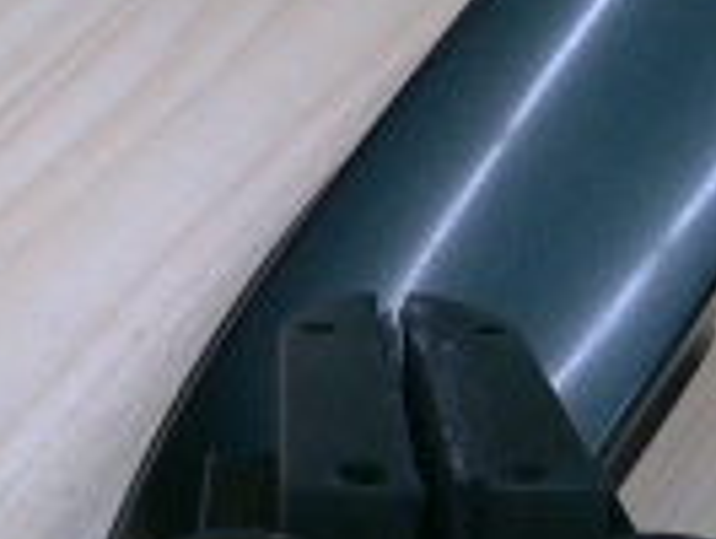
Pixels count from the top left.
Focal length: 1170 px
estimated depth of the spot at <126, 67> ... 217 millimeters
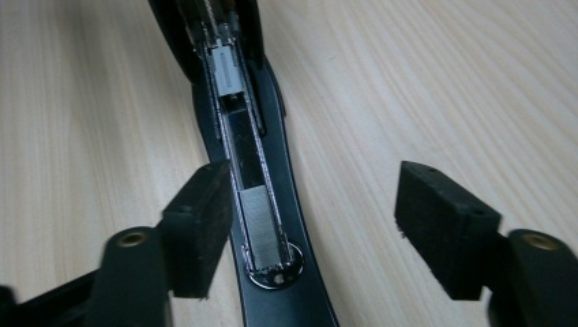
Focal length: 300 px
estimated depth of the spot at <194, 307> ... 155 millimeters
